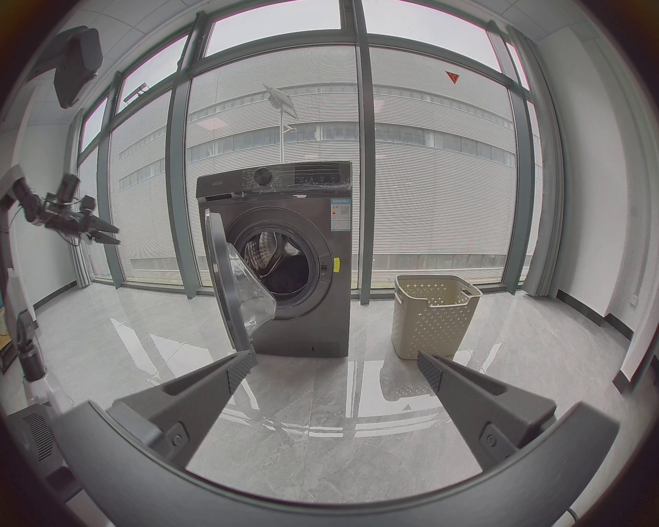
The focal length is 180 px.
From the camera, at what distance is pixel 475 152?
976 mm

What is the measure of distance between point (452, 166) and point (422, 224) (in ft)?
1.613

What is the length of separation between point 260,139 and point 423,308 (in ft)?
4.633

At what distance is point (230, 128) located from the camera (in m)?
1.014

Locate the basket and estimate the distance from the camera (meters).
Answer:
(433,316), 0.651 meters

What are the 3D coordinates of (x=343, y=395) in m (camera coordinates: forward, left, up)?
(0.597, -0.053, -0.517)

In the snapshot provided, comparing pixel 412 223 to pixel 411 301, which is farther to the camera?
pixel 412 223

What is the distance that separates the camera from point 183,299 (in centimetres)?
128.5

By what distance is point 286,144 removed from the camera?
1.062 m

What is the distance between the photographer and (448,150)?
0.987 metres

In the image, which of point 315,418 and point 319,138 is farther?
point 319,138

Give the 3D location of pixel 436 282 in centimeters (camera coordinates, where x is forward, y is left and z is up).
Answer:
(85.3, -56.1, -10.0)

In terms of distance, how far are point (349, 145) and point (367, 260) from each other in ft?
2.576

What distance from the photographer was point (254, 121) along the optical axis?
100.4cm

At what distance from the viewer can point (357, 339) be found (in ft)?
2.989

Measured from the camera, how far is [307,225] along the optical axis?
1.947 ft

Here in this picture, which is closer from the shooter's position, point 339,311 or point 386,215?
point 339,311

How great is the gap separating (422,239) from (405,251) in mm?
154
